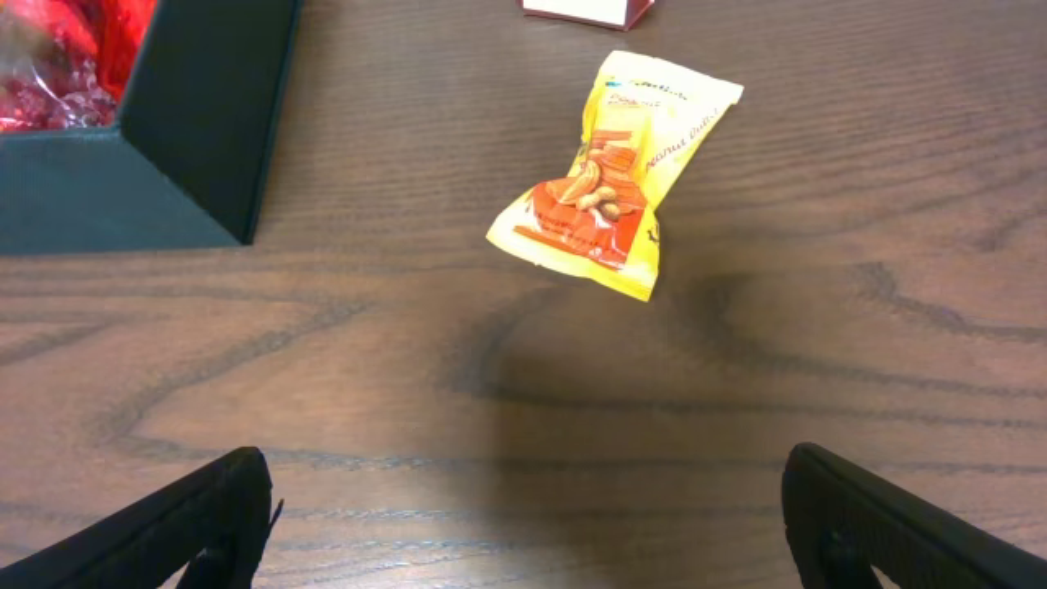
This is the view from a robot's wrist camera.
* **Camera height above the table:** 20.3 centimeters
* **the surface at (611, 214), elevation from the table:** 3.3 centimeters
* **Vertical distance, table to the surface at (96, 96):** 4.6 centimeters
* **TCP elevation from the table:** 10.3 centimeters
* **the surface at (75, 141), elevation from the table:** 7.9 centimeters
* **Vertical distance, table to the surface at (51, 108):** 4.6 centimeters
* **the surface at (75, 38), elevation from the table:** 4.9 centimeters
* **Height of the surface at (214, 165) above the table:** 3.5 centimeters
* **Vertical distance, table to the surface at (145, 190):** 4.9 centimeters
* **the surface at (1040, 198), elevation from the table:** 0.0 centimeters
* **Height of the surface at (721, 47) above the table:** 0.0 centimeters
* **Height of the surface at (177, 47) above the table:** 6.9 centimeters
